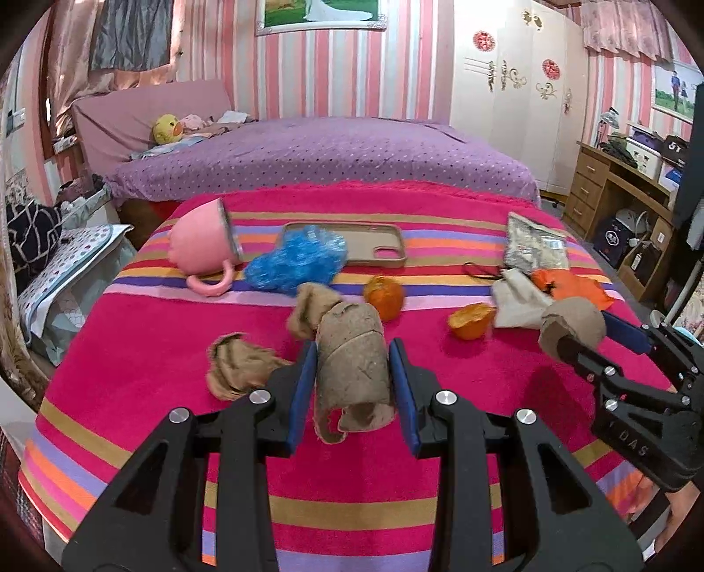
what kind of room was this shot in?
a bedroom
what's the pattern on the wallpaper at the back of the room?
It has vertical stripes in pink, red and white tones.
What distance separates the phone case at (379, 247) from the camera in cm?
32.2
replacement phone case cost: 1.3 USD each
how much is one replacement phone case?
1.3 USD
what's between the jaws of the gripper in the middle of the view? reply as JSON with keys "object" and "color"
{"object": "torn cardboard tube", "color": "brown"}
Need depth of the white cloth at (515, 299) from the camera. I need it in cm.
23.4
